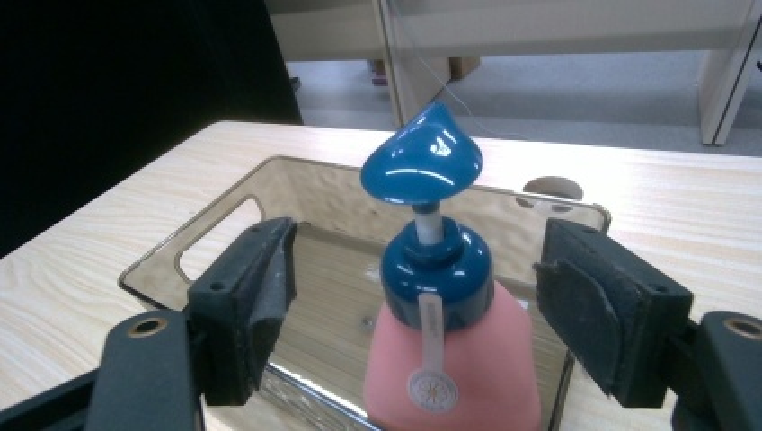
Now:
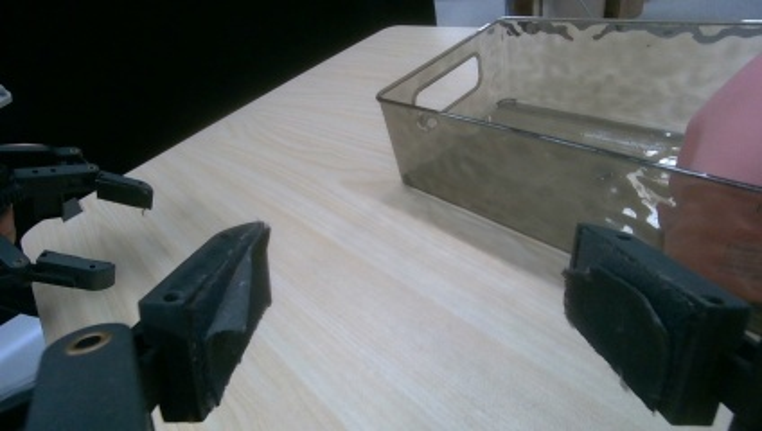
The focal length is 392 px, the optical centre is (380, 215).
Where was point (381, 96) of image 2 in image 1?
[123, 280]
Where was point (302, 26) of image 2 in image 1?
[144, 105]
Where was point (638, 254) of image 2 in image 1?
on the gripper
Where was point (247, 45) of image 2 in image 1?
[73, 135]
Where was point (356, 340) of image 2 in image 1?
out of view
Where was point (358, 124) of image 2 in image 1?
hidden
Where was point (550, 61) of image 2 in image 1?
[326, 195]
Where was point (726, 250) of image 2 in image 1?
out of view
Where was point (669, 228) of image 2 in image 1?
out of view
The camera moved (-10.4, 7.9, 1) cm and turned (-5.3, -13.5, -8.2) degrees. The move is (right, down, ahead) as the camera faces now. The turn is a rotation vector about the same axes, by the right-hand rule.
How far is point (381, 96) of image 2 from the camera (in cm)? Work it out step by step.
In image 1: (123, 280)
Lens distortion: small
Without the rotation = (123, 280) rotated by (5.3, 13.5, 8.2) degrees = (237, 211)
Disparity in x = 237 - 381 = -144 px
Pixels from centre = 237 - 380 = -143 px
Depth = (focal length × move right - pixels from centre × move ahead) / disparity = (392 × (-10.4) - (-143) × 1) / (-144) = (-4076.8 - (-143)) / (-144) = -3933.8 / (-144) = 27.3 cm
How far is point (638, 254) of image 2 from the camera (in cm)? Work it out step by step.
In image 1: it moves with the camera, so can't triangulate
Estimated depth ≈ 7.8 cm
